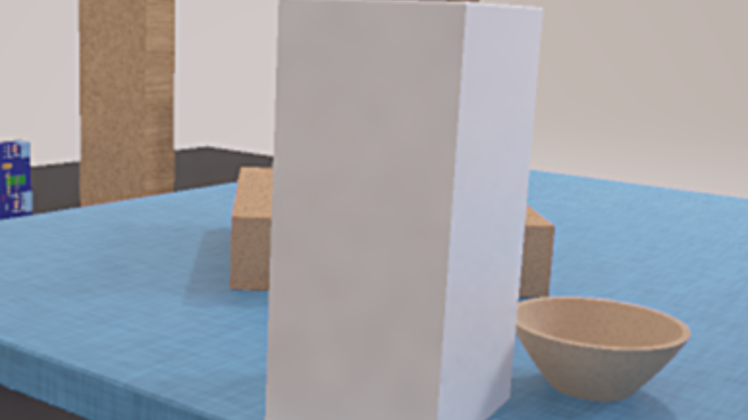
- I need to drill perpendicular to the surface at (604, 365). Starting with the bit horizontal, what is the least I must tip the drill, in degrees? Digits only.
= 32
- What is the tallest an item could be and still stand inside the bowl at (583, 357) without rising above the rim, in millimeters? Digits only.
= 32
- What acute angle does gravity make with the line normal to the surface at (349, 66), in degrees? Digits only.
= 90
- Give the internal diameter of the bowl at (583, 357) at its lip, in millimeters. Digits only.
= 91
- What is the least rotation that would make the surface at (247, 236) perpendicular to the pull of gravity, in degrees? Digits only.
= 90
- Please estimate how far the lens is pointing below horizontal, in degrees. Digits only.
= 11
